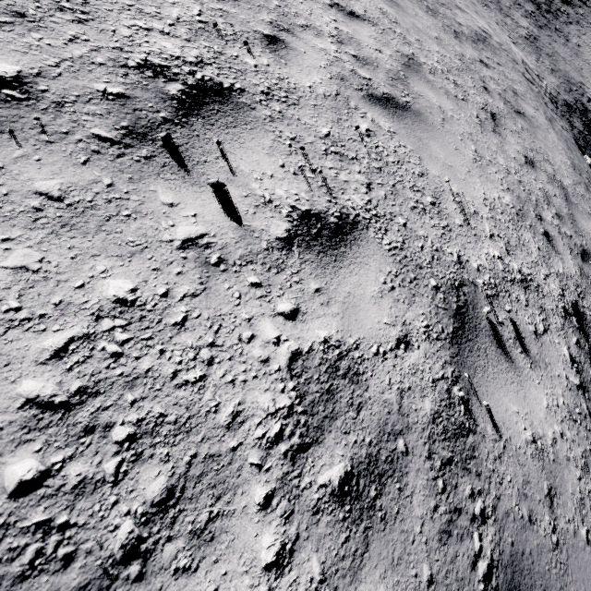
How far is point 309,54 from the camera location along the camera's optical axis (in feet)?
9.14

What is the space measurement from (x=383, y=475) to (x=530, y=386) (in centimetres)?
155

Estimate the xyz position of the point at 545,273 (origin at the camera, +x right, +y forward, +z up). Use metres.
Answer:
(2.77, 3.28, 0.24)

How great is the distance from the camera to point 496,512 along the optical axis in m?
1.42

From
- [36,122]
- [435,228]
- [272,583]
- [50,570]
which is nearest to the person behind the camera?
[50,570]

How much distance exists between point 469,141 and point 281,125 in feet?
11.2

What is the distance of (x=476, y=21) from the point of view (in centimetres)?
1033

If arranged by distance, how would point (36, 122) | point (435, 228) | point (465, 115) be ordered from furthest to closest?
1. point (465, 115)
2. point (435, 228)
3. point (36, 122)

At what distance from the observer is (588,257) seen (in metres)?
4.68

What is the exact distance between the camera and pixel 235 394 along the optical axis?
1.07 metres

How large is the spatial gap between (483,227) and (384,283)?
1.89m

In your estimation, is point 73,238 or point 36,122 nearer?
point 73,238

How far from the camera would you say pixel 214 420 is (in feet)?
3.27

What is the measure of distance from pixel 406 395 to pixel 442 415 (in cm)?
25

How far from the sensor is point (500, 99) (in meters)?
6.39

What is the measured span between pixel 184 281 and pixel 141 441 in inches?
22.4

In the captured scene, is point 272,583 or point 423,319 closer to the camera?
point 272,583

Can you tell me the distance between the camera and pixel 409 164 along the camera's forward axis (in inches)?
107

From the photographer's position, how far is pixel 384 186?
7.57ft

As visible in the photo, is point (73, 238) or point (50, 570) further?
point (73, 238)

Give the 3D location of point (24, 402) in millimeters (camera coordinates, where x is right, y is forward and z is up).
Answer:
(-729, 794, -287)

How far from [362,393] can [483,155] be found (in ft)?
14.4

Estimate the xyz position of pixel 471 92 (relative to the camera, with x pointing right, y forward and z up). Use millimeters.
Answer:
(3184, 5348, 3668)
